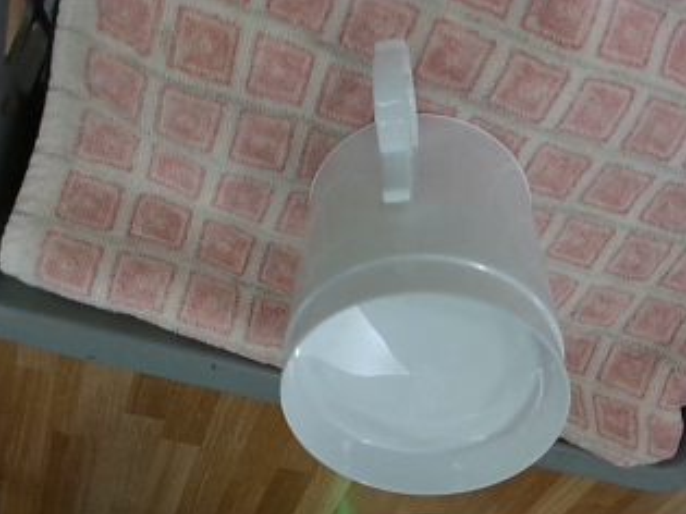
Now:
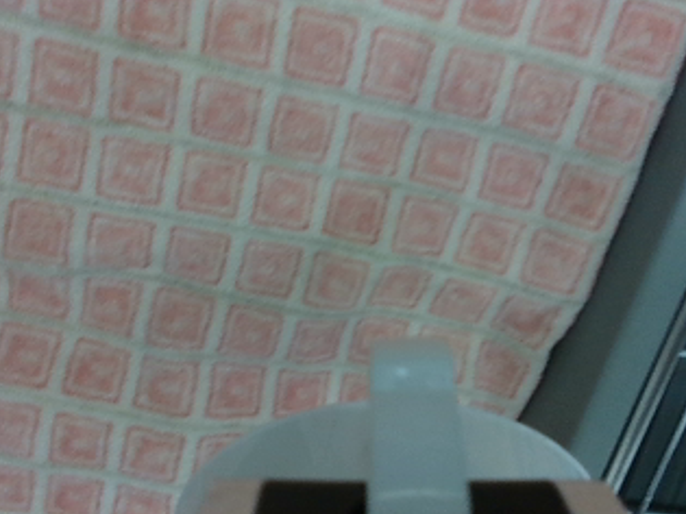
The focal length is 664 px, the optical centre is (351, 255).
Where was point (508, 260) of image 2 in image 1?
out of view
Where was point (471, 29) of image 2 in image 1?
out of view
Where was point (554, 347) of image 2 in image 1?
out of view
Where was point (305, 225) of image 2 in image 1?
out of view
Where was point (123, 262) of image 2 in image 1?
out of view
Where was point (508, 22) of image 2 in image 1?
out of view
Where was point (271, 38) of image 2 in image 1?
out of view
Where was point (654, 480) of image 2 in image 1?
out of view
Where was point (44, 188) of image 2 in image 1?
out of view
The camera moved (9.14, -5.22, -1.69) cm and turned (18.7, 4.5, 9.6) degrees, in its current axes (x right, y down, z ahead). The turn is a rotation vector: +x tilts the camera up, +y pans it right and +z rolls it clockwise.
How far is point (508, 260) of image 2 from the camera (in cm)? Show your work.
Match in image 1: out of view, so can't triangulate
Estimated depth ≈ 21.1 cm
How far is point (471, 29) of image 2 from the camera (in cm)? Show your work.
Match in image 1: out of view, so can't triangulate
Estimated depth ≈ 18.6 cm
